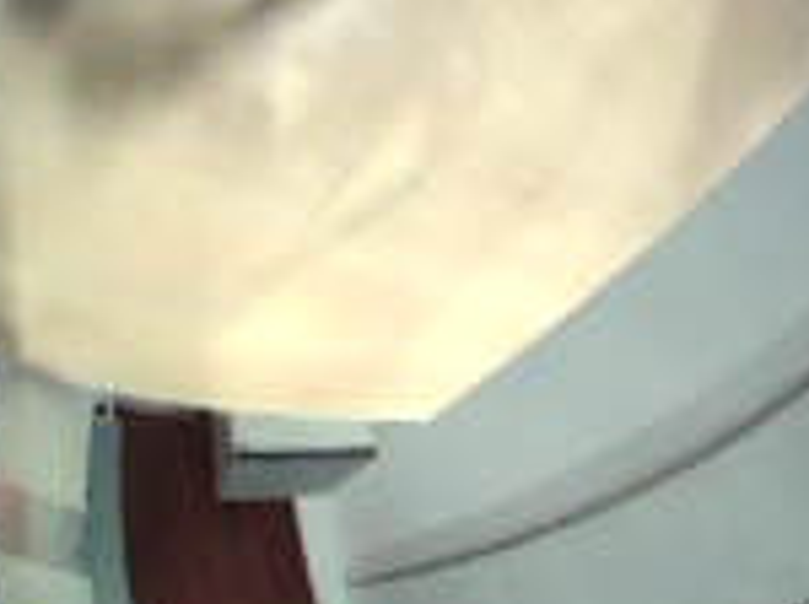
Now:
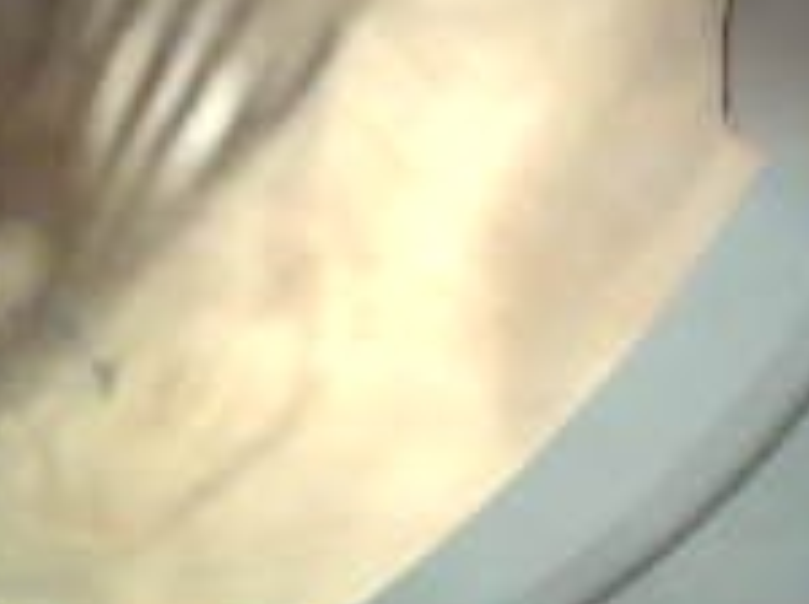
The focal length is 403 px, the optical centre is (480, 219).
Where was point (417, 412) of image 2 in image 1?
[654, 29]
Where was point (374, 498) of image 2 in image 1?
[572, 158]
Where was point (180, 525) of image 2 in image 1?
[404, 91]
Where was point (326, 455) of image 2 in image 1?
[578, 35]
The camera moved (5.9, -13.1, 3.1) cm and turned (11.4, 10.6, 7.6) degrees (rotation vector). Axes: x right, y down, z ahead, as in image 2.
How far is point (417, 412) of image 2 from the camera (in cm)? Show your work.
Same point in image 1: (654, 29)
Lens distortion: too large to triangulate
Depth ≈ 14.8 cm
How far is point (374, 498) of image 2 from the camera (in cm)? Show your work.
Same point in image 1: (572, 158)
Lens distortion: too large to triangulate
Depth ≈ 17.0 cm
